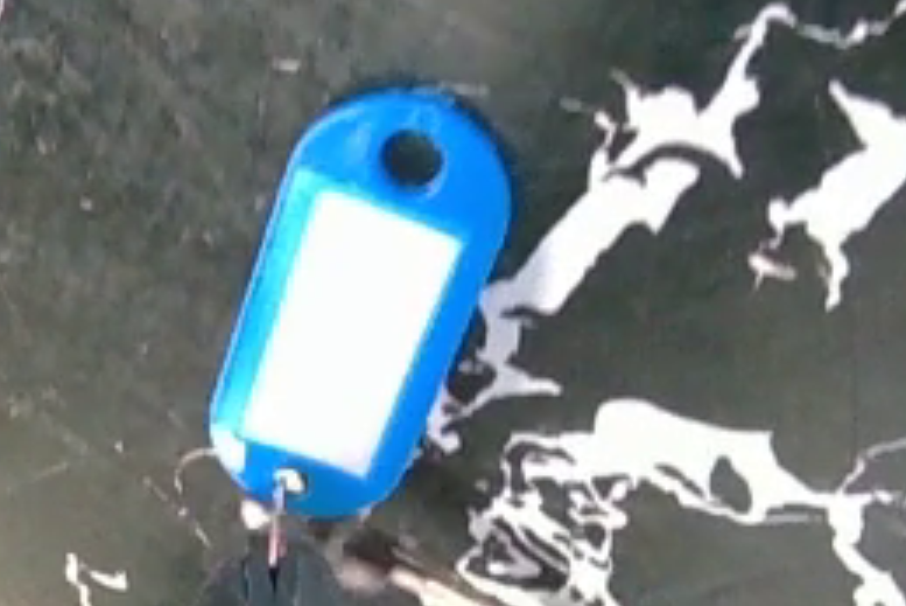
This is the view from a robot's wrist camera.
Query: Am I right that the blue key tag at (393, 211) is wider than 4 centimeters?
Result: No.
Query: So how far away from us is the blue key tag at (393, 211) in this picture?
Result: Its depth is about 0.131 meters.
